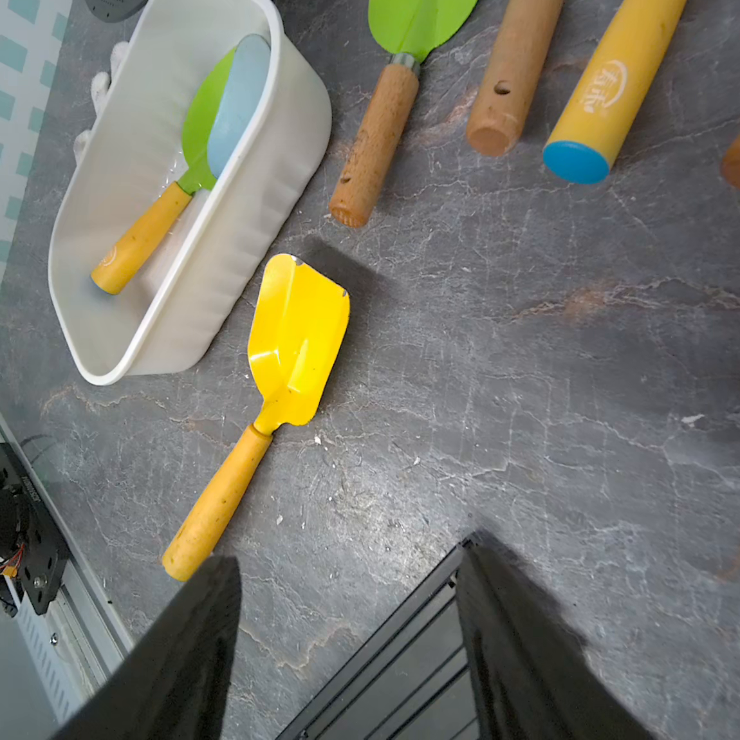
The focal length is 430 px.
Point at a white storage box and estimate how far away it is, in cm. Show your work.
Location: (248, 235)
Opposite edges: (69, 349), (276, 8)
Apparent size = sqrt((276 - 69)^2 + (349 - 8)^2) = 399 px
Real size ≈ 24.8 cm
Distance = focal length * real size / apparent size = 430 * 24.8 / 399 = 26.7 cm
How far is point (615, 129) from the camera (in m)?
0.159
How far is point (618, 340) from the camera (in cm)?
17.6
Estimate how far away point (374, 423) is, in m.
0.236
